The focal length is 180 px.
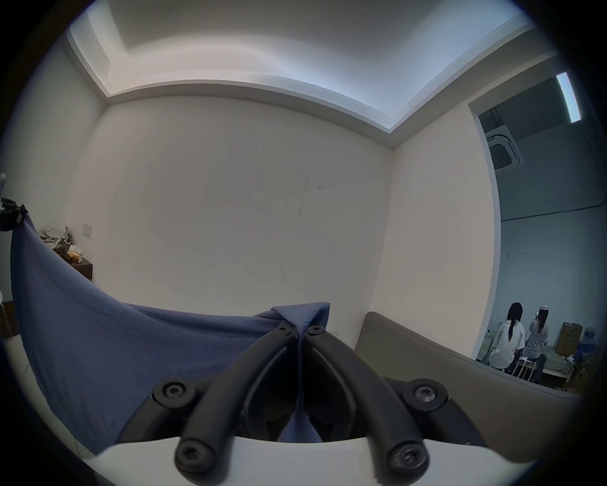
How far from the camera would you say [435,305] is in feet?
2.27

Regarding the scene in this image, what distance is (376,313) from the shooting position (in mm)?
1113

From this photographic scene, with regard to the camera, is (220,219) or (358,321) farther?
(358,321)

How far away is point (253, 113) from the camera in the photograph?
110.3 cm

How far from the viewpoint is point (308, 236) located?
1148 mm

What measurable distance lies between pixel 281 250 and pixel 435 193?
39.59 inches

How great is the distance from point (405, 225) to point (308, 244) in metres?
0.66

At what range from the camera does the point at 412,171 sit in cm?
106.9

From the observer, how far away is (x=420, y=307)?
0.78m

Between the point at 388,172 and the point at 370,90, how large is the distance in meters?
0.76

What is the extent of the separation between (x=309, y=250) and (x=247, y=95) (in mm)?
1291

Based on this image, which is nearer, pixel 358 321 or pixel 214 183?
pixel 214 183

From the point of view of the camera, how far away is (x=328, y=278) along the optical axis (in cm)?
116.2

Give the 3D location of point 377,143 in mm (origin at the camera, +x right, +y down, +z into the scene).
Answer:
(633, -855, 1307)

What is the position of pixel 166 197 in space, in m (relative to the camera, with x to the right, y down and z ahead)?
(-0.934, -0.312, 0.960)

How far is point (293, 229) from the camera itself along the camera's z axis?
3.709 ft

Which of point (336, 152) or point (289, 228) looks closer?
point (289, 228)

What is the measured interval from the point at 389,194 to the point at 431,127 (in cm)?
63.0

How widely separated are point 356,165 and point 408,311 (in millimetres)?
1068

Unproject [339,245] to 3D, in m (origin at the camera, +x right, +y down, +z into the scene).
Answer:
(0.242, 0.014, 1.188)

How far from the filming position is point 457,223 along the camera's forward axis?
2.182 ft
